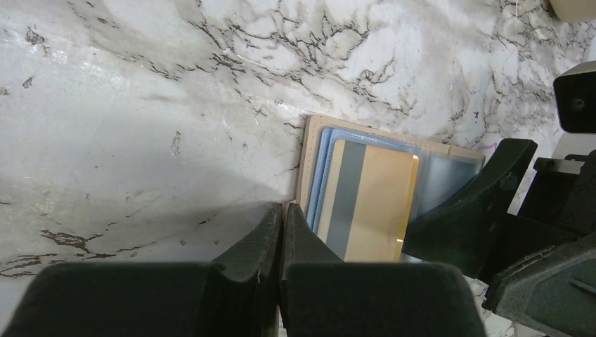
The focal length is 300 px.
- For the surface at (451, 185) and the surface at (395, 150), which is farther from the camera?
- The surface at (451, 185).
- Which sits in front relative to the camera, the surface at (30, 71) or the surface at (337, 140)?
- The surface at (30, 71).
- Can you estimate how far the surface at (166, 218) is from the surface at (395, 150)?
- 124 millimetres.
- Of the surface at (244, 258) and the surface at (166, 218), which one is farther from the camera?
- The surface at (166, 218).
